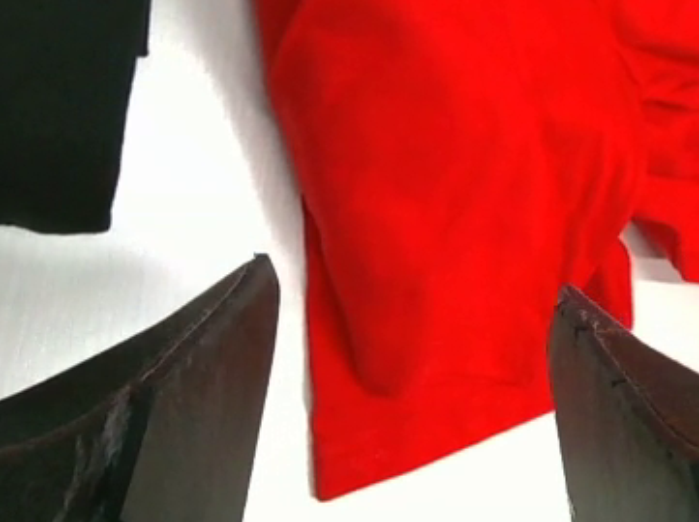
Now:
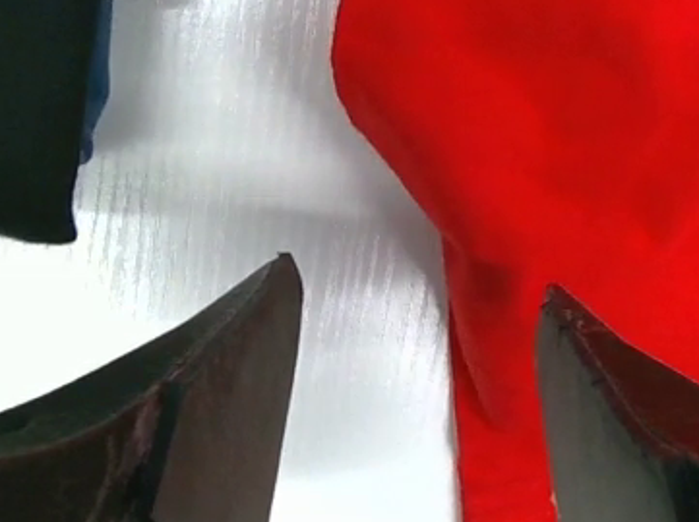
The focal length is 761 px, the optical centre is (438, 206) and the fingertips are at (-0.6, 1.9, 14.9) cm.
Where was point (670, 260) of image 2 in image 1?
[460, 246]
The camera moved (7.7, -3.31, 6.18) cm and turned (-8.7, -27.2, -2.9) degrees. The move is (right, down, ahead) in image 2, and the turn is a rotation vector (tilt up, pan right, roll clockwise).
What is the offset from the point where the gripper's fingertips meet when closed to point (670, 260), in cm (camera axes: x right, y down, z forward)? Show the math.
In image 1: (460, 246)
Lens distortion: small
Corrected for the turn = (460, 246) rotated by (8.7, 27.2, 2.9) degrees = (860, 137)
Shift in x = 860 - 670 = 190 px
Pixels from centre = 860 - 438 = 422 px
Depth = (focal length * move right - pixels from centre * move ahead) / shift = (761 * 7.7 - 422 * 6.18) / 190 = (5859.7 - 2607.96) / 190 = 3251.74 / 190 = 17.1 cm
Right of the camera = (x - centre x) * depth / focal length = (670 - 438) * 17.1 / 761 = 5.2 cm
Down from the camera = (y - centre y) * depth / focal length = (260 - 206) * 17.1 / 761 = 1.2 cm
Offset = (right, down, depth) - fingertips = (5.2, 1.2, 17.1) - (-0.6, 1.9, 14.9) = (5.8, -0.7, 2.2) cm
If I closed now, would that point be between the fingertips? no
